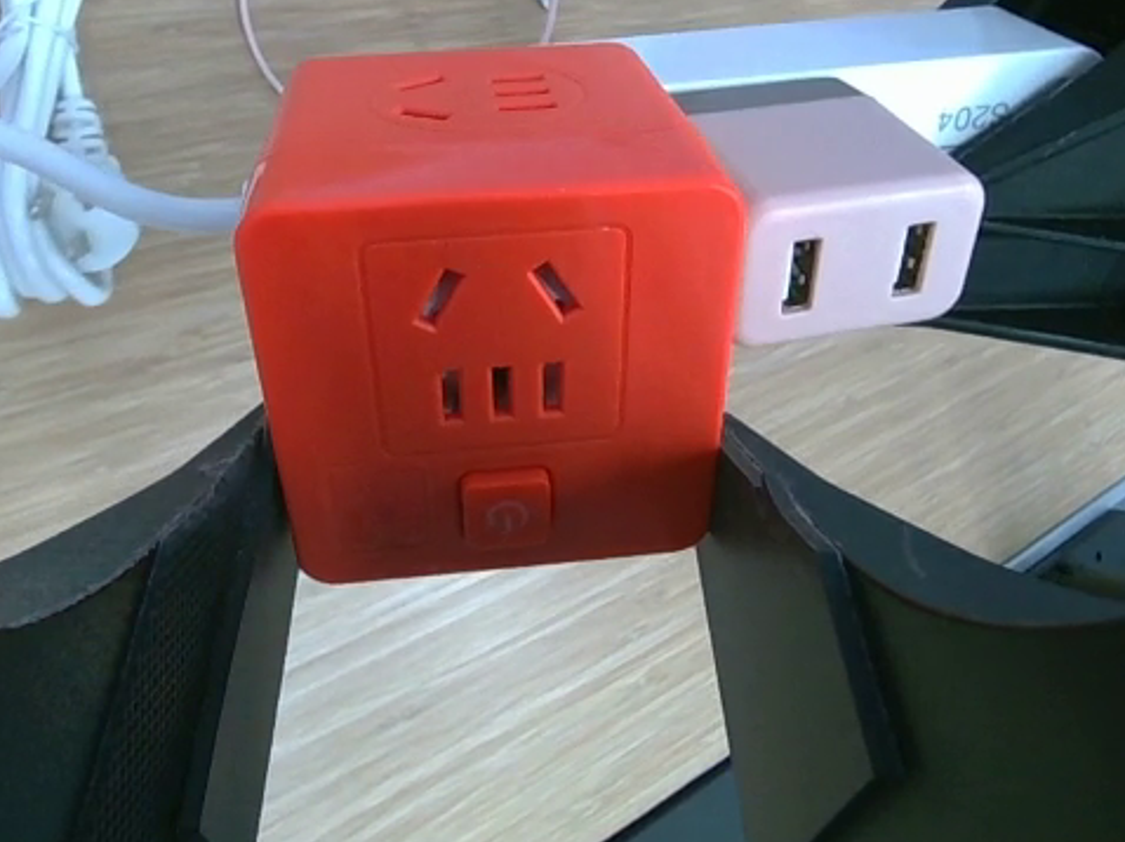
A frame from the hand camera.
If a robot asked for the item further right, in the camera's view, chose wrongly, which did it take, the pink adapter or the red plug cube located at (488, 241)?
The red plug cube
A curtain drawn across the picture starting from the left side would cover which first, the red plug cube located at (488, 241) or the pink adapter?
The red plug cube
